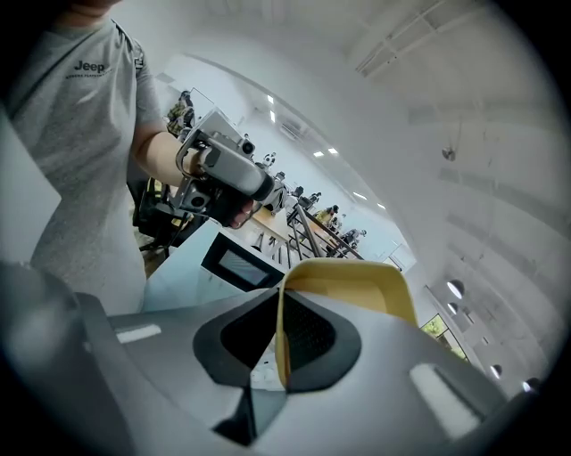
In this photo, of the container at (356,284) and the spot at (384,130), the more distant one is the spot at (384,130).
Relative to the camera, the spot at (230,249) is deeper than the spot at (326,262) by 0.425 m.
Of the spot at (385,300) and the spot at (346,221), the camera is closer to the spot at (385,300).
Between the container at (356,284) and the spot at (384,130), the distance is 2.715 m.
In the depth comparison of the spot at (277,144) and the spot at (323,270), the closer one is the spot at (323,270).
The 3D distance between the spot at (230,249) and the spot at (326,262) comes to 0.507 m.
